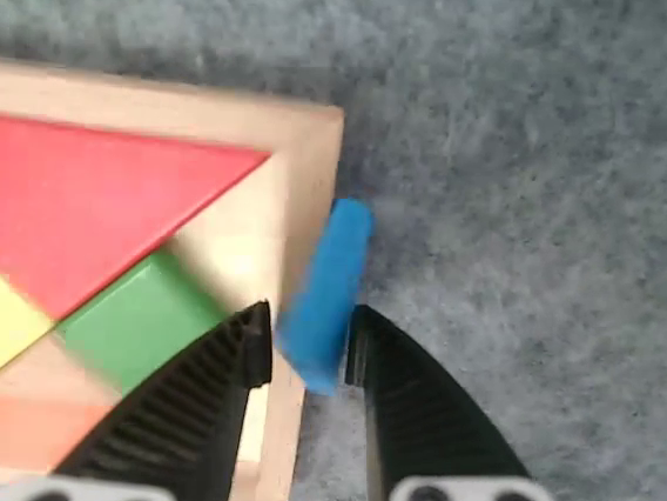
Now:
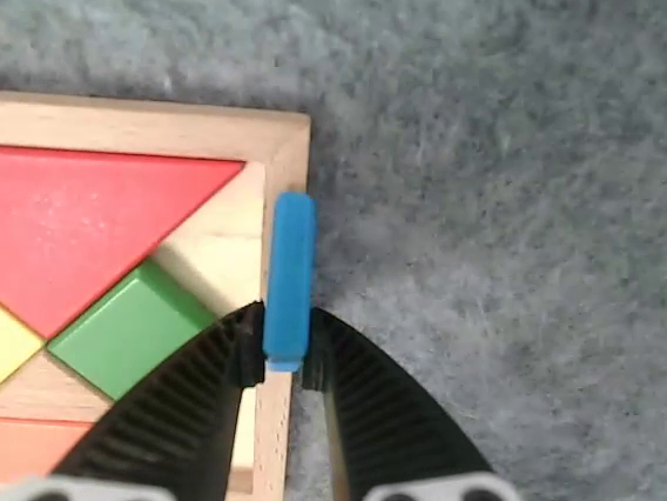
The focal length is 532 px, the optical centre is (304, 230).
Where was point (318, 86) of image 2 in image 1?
[351, 71]
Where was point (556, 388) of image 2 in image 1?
[567, 386]
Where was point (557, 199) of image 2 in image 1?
[580, 196]
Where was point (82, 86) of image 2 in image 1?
[112, 60]
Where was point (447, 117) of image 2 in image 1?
[477, 108]
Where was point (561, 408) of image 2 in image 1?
[571, 407]
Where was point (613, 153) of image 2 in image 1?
[637, 153]
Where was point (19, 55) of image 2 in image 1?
[48, 26]
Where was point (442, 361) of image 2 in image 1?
[455, 355]
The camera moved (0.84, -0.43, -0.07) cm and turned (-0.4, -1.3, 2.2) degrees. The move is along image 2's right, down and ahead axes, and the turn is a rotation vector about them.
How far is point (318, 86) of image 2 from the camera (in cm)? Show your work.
In image 1: (351, 71)
Lens distortion: small
With the camera's turn undone = (351, 71) rotated by (0.4, 1.3, -2.2) degrees = (357, 65)
Shift in x = 357 - 318 = 39 px
Pixels from centre = 357 - 304 = 53 px
Depth = (focal length × move right - pixels from centre × move ahead) / shift = (532 × 0.84 - 53 × (-0.07)) / 39 = (446.88 - (-3.71)) / 39 = 450.59 / 39 = 11.6 cm
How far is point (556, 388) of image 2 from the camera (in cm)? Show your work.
In image 1: (567, 386)
Lens distortion: small
With the camera's turn undone = (567, 386) rotated by (0.4, 1.3, -2.2) degrees = (587, 373)
Shift in x = 587 - 556 = 31 px
Pixels from centre = 587 - 304 = 283 px
Depth = (focal length × move right - pixels from centre × move ahead) / shift = (532 × 0.84 - 283 × (-0.07)) / 31 = (446.88 - (-19.81)) / 31 = 466.69 / 31 = 15.1 cm
